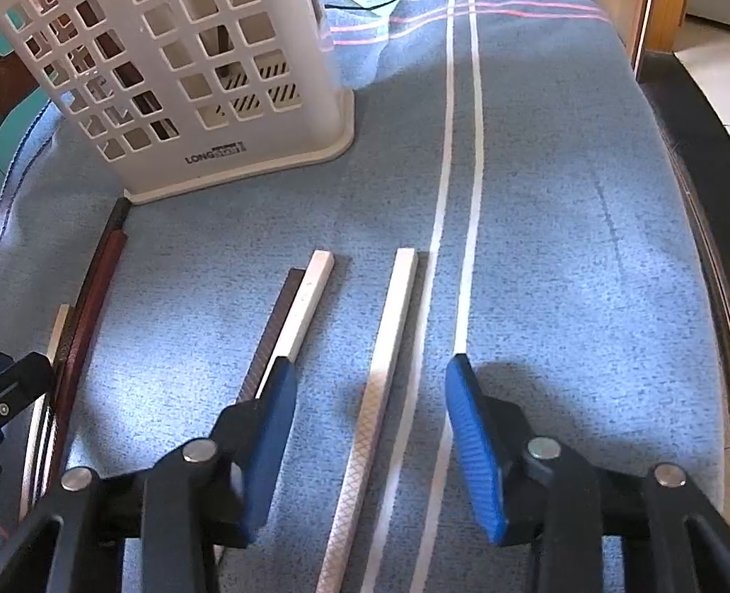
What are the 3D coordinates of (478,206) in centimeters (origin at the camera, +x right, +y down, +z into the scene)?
(4.3, -3.4, 15.9)

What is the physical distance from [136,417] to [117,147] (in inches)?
5.21

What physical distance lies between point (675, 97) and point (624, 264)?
103.9cm

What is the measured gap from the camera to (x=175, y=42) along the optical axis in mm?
138

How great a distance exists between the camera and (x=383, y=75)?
0.704 ft

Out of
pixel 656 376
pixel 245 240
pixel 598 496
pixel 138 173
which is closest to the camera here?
pixel 598 496

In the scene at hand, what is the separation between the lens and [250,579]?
11.1 cm

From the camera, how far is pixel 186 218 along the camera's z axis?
19.7 centimetres

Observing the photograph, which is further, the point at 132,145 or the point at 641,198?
the point at 132,145

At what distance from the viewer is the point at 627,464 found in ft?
0.325

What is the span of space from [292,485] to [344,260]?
0.273 ft

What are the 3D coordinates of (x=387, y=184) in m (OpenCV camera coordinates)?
(0.009, -0.046, 0.175)

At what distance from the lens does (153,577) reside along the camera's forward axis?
0.158 ft

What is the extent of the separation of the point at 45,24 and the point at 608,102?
25.1cm

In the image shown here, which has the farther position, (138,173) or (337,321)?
(138,173)

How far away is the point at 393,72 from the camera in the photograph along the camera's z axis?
0.212m

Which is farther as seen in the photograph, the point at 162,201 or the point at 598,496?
the point at 162,201

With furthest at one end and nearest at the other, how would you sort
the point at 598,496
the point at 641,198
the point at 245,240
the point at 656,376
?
the point at 245,240 → the point at 641,198 → the point at 656,376 → the point at 598,496

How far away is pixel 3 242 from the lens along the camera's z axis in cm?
21.2

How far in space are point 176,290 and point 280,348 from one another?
2.50 inches

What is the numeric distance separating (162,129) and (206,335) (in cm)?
10.3

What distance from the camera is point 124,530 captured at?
0.066m

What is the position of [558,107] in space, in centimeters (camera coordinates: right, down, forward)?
(8.7, -8.3, 16.7)
